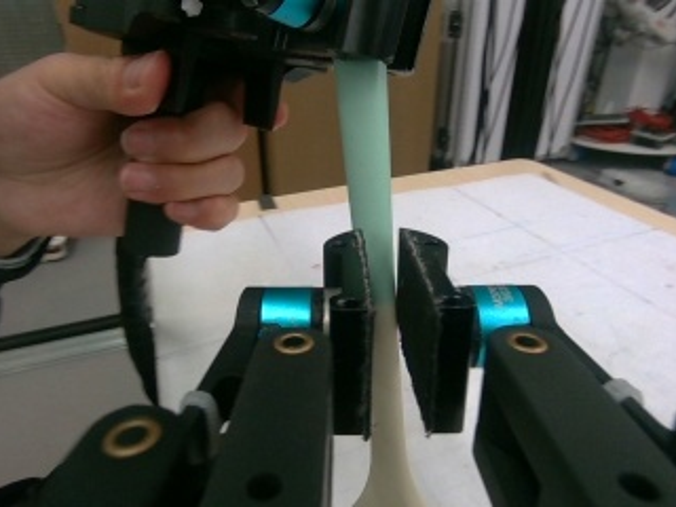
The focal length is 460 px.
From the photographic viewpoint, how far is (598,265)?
42.2cm

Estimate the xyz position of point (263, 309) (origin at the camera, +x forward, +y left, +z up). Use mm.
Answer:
(85, 14, -10)

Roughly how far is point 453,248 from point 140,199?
1.088ft

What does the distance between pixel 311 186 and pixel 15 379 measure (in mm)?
1228

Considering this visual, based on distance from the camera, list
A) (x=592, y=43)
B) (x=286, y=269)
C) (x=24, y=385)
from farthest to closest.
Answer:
1. (x=592, y=43)
2. (x=24, y=385)
3. (x=286, y=269)

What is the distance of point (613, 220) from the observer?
504mm

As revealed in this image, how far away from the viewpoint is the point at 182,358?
31.9cm

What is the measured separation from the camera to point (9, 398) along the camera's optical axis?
3.661ft

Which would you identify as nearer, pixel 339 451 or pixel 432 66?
pixel 339 451

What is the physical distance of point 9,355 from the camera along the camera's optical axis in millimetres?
1238

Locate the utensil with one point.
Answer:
[366, 138]

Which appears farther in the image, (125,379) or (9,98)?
(125,379)

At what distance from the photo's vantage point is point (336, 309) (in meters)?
0.076

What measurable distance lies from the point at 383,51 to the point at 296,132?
1802 millimetres

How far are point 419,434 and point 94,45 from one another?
5.674 ft

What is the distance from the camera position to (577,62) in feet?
7.251

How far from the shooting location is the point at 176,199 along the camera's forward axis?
187mm

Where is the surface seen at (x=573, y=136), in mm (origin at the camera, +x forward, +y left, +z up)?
(2628, -1350, 673)
